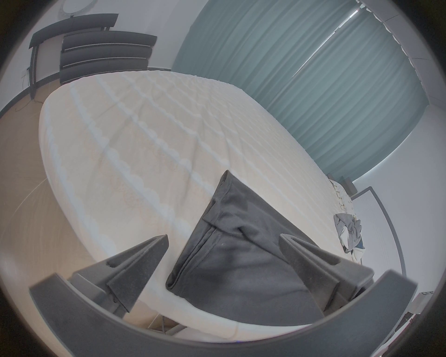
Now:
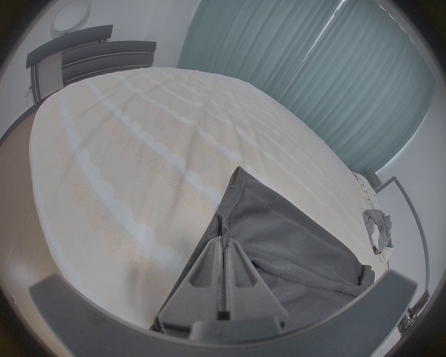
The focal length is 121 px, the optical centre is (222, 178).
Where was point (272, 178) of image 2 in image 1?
[250, 180]
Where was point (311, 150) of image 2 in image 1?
[288, 158]
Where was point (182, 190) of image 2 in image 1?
[190, 184]
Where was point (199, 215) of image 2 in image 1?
[201, 200]
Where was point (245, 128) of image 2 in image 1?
[233, 139]
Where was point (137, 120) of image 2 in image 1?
[152, 127]
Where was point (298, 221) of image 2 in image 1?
[267, 212]
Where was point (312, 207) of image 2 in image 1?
[280, 204]
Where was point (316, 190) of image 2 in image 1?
[286, 192]
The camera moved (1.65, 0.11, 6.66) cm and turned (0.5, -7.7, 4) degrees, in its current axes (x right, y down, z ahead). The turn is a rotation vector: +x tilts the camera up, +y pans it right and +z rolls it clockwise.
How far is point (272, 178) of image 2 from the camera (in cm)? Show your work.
Same point in image 1: (250, 180)
Lens distortion: small
Without the rotation = (250, 180) rotated by (-0.5, 7.7, -4) degrees = (268, 179)
Disparity in x = 268 − 272 = -4 px, too small to triangulate
Estimated depth ≈ 19.1 cm
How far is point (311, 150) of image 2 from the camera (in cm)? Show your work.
Same point in image 1: (288, 158)
Lens distortion: too large to triangulate
Estimated depth ≈ 42.5 cm
